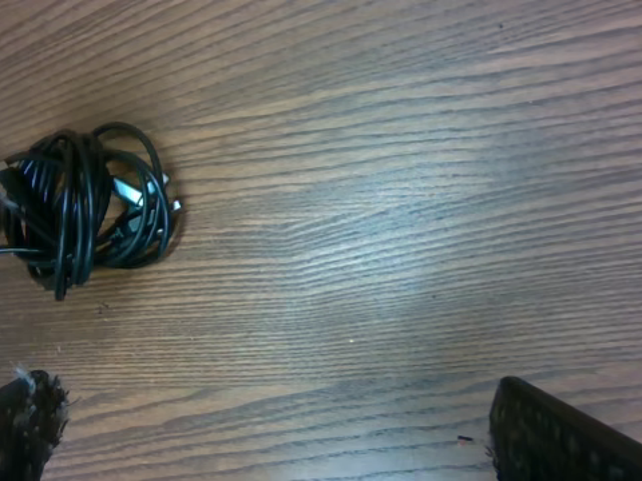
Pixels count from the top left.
Q1. What's the as-the-crow-flies distance from the spot at pixel x=379, y=46 to the spot at pixel x=511, y=350? In centimetres, please. A rough figure will do.
A1. 18 cm

Q2. Depth estimate for the spot at pixel x=383, y=156, please. In centimetres, please. A rough figure will do.
A2. 24 cm

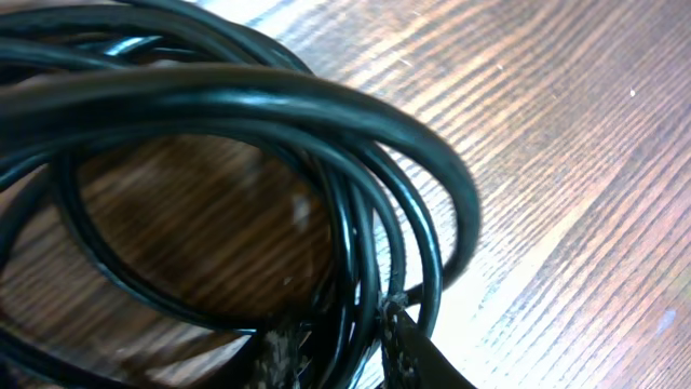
Q3. What's the as-the-crow-flies distance from the spot at pixel x=50, y=205 to the spot at pixel x=640, y=215? In centimetres, please. A rough figure will do.
A3. 21 cm

Q4. Depth estimate for the spot at pixel x=139, y=348, please. In centimetres, please. A rough figure will do.
A4. 10 cm

